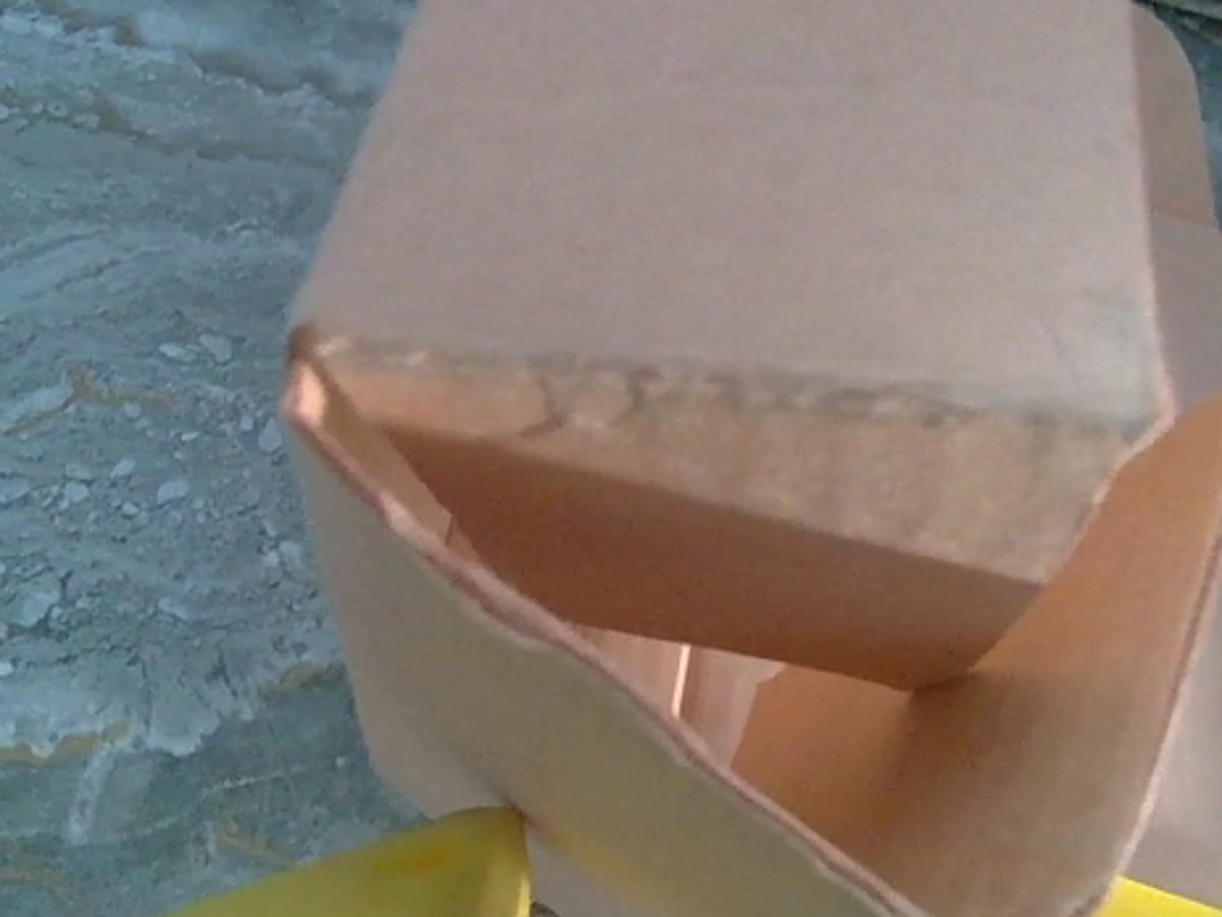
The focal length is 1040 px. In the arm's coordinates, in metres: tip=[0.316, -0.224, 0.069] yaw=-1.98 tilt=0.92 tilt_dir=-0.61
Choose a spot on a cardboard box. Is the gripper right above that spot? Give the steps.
Cardboard box: pixel (772, 517)
Going straight down, the gripper lands at: (578, 897)
Gap right in the picture: about -0.008 m (measured in the arm's xy plane; from this camera angle, the point appears right of the landing spot)
Gap up in the picture: about 0.011 m
Picture right, in the arm's axes = (cos(yaw), sin(yaw)) = (cos(-1.98), sin(-1.98)) = (-0.398, -0.917)
Picture up, in the arm's axes = (-sin(yaw), cos(yaw)) = (0.917, -0.398)
Move = gap right * picture right + gap up * picture up = -0.008 * (-0.398, -0.917) + 0.011 * (0.917, -0.398) = (0.013, 0.003) m
Goal = tip + move = (0.316, -0.224) + (0.013, 0.003) = (0.329, -0.221) m
Distance to move = sqrt(0.013^2 + 0.003^2) = 0.013 m
Lined up (within 0.02 m)? 0.013 < 0.02, so yes
